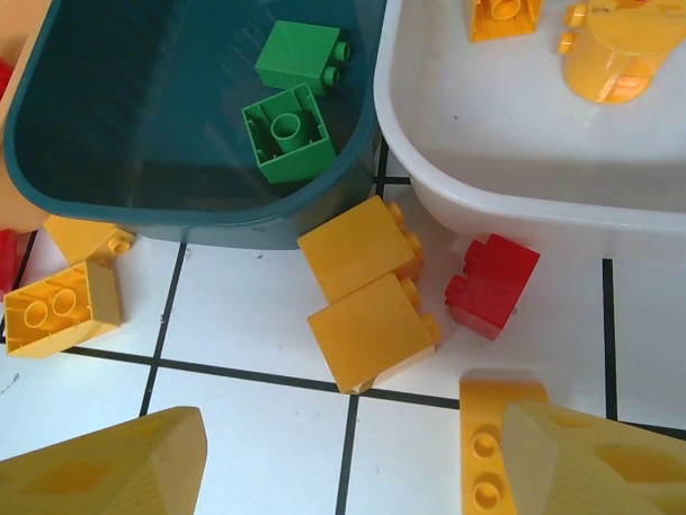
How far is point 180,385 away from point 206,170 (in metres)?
0.112

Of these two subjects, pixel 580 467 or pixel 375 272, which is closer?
pixel 580 467

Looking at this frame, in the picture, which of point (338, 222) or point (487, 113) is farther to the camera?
point (487, 113)

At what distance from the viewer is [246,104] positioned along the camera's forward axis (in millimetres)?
249

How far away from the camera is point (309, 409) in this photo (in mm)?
192

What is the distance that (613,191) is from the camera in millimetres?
191

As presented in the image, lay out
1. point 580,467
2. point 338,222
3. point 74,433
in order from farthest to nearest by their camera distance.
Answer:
1. point 74,433
2. point 338,222
3. point 580,467

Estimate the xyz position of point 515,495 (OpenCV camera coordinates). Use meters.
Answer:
(0.034, 0.047, 0.087)

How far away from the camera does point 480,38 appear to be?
225 mm

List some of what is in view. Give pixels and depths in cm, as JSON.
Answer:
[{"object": "teal tray", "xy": [149, 124], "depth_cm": 25.6}]

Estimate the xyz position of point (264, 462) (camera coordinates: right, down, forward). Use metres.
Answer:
(-0.034, 0.088, 0.189)

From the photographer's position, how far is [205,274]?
224mm

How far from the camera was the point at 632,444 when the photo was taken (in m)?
0.069

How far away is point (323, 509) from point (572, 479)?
13.9 centimetres

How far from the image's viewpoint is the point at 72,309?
20.8 cm

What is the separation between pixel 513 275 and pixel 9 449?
9.83 inches

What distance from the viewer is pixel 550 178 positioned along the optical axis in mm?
198

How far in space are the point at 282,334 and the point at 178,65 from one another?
0.178 metres
